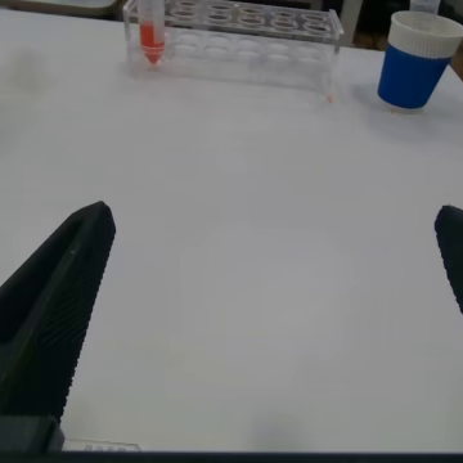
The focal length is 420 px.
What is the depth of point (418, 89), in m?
0.463
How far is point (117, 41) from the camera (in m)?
0.559
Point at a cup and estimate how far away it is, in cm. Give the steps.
Position in the image: (425, 37)
Opposite edges: (385, 55), (445, 66)
Size in the image = sqrt((445 - 385)^2 + (66 - 55)^2) = 61 px
Physical size: about 6.3 cm
Distance = focal length * physical size / size in the image = 420 * 6.3 / 61 = 43.4 cm
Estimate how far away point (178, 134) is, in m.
0.413
